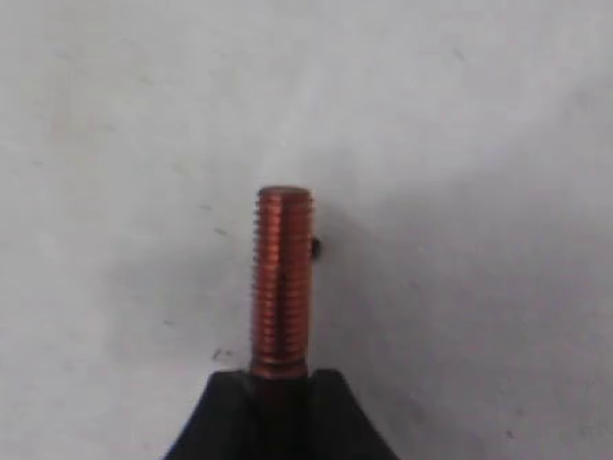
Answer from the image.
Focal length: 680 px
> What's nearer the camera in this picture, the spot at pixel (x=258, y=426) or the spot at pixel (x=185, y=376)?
spot at pixel (x=258, y=426)
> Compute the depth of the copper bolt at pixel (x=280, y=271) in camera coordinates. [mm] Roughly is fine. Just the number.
100
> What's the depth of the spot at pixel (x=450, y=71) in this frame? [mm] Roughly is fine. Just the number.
114
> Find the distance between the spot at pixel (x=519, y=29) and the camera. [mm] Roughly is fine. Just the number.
111
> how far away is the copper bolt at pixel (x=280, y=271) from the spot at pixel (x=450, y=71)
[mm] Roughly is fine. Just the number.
45
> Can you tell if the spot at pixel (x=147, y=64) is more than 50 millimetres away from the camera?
yes
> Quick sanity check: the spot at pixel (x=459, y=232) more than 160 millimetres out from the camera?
no
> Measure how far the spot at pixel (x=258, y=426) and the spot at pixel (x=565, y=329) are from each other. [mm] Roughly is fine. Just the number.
62
